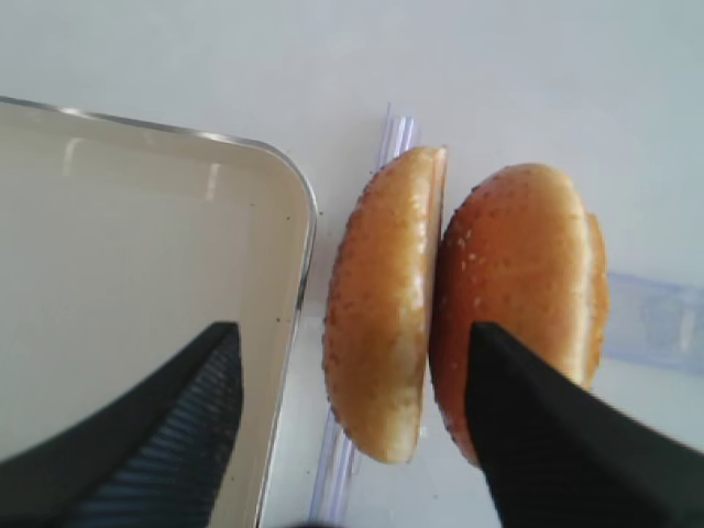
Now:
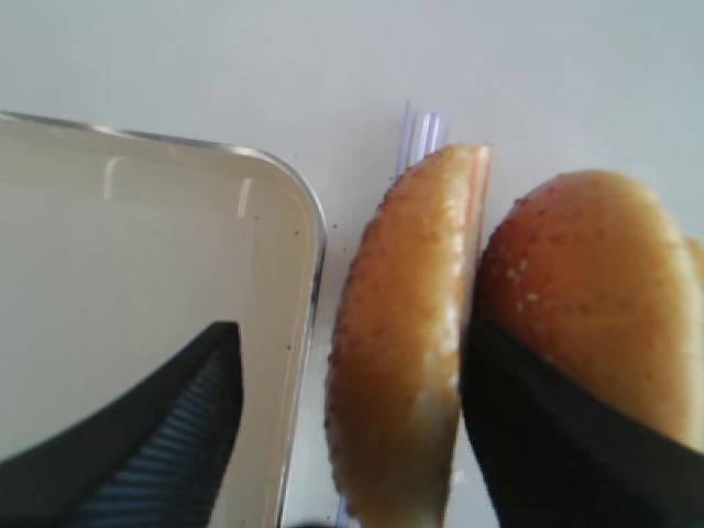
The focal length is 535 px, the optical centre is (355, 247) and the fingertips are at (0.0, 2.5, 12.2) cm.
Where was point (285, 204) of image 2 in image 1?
[279, 191]
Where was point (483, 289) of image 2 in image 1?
[441, 258]
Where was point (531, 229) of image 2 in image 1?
[478, 207]
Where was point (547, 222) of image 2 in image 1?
[488, 201]
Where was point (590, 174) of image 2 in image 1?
[525, 166]
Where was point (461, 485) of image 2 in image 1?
[424, 438]
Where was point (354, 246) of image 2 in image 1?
[340, 232]
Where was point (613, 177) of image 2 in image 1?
[541, 168]
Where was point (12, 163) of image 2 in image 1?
[13, 145]
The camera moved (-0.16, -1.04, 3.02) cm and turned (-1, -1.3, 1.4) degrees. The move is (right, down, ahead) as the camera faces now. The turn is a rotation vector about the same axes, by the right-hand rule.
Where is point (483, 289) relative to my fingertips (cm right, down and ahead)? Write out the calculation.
Match in image 1: (441, 258)
Lens distortion: small
Corrected for the turn = (441, 258) rotated by (1, 1.3, -1.4) degrees = (454, 246)
Parallax in y = 246 - 289 = -43 px
Pixels from centre = 246 - 247 = -1 px
Depth = (focal length × move down - pixels from centre × move ahead) / parallax = (535 × (-1.04) - (-1) × 3.02) / (-43) = (-556.4 - (-3.02)) / (-43) = -553.38 / (-43) = 12.9 cm
Right of the camera = (x - centre x) × depth / focal length = (483 - 355) × 12.9 / 535 = 3.1 cm
Down from the camera = (y - centre y) × depth / focal length = (289 - 247) × 12.9 / 535 = 1.0 cm
From the fingertips = (right, down, depth) - fingertips = (3.1, 1.0, 12.9) - (0.0, 2.5, 12.2) = (3.1, -1.5, 0.7) cm
Between the fingers? maybe
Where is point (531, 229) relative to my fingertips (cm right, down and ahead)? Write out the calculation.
Match in image 1: (478, 207)
Lens distortion: small
Corrected for the turn = (478, 207) rotated by (1, 1.3, -1.4) degrees = (490, 194)
Parallax in x = 490 - 531 = -41 px
Pixels from centre = 490 - 355 = 135 px
Depth = (focal length × move right - pixels from centre × move ahead) / parallax = (535 × (-0.16) - 135 × 3.02) / (-41) = (-85.6 - 407.7) / (-41) = -493.3 / (-41) = 12.0 cm
Right of the camera = (x - centre x) × depth / focal length = (531 - 355) × 12.0 / 535 = 3.9 cm
Down from the camera = (y - centre y) × depth / focal length = (229 - 247) × 12.0 / 535 = -0.4 cm
From the fingertips = (right, down, depth) - fingertips = (3.9, -0.4, 12.0) - (0.0, 2.5, 12.2) = (3.9, -2.9, -0.2) cm
Between the fingers? no
